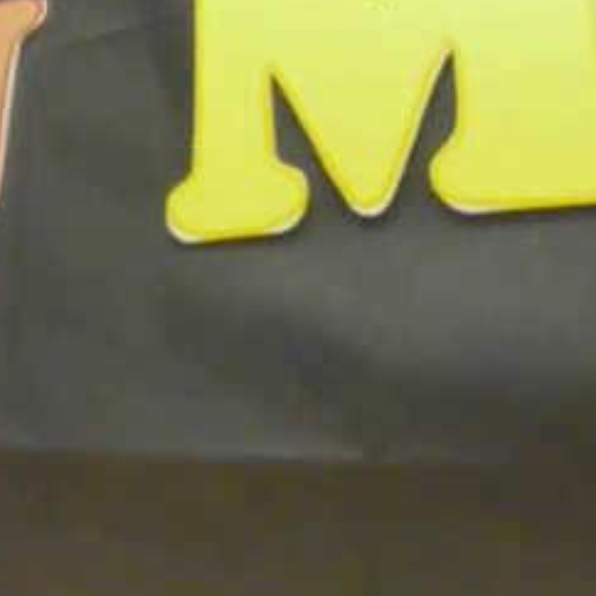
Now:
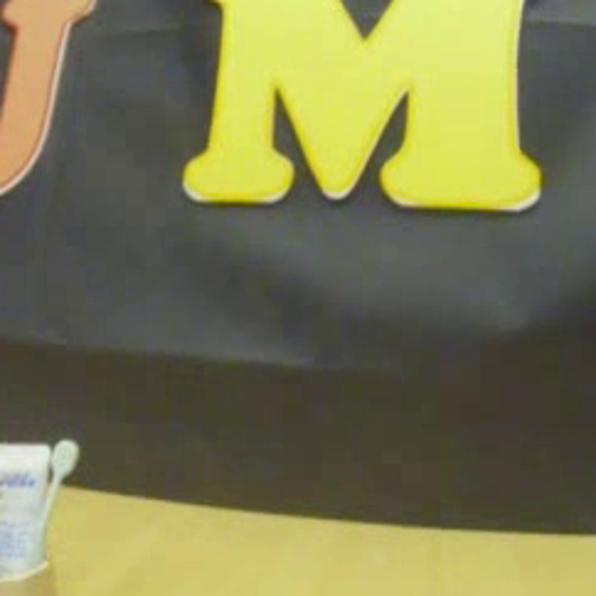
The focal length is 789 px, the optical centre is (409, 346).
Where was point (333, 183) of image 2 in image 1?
[365, 192]
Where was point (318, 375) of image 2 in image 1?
[382, 467]
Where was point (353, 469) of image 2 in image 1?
[447, 590]
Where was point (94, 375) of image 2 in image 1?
[93, 485]
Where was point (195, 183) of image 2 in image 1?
[183, 217]
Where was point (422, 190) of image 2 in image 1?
[491, 187]
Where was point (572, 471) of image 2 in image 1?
out of view
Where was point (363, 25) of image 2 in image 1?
out of view
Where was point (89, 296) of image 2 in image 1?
[70, 381]
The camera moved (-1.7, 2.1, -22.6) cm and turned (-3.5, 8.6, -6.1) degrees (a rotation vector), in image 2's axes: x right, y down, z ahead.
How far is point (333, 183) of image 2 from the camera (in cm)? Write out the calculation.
Match in image 1: (365, 192)
Lens distortion: too large to triangulate
Estimated depth ≈ 71.0 cm
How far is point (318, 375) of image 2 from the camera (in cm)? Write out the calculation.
Match in image 1: (382, 467)
Lens distortion: too large to triangulate
Estimated depth ≈ 72.9 cm
